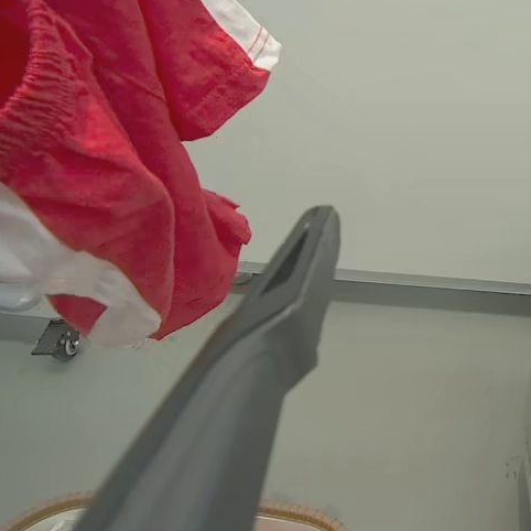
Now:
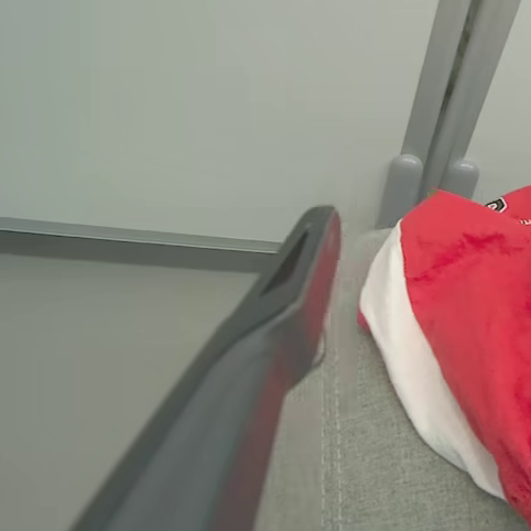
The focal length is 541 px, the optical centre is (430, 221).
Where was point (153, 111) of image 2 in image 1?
[415, 178]
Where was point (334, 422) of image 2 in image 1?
out of view
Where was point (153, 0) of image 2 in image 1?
[423, 93]
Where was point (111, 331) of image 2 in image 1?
[376, 358]
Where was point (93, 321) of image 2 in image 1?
[361, 350]
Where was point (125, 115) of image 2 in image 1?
[394, 182]
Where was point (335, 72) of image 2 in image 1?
out of view
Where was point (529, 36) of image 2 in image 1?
out of view
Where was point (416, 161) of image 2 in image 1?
out of view
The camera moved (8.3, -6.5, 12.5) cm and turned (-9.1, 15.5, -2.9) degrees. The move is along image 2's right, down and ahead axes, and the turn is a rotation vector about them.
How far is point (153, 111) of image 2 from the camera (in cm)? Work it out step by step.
Same point in image 1: (415, 178)
Lens distortion: small
Without the rotation = (415, 178) rotated by (9.1, -15.5, 2.9) degrees = (266, 80)
Shift in x = 266 − 153 = 113 px
Pixels from centre = 266 − 430 = -164 px
Depth = (focal length × move right − pixels from centre × move ahead) / shift = (541 × 8.3 − (-164) × 12.5) / 113 = (4490.3 − (-2050)) / 113 = 6540.3 / 113 = 57.9 cm
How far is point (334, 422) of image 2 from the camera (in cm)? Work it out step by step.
Same point in image 1: out of view, so can't triangulate
Estimated depth ≈ 26.2 cm
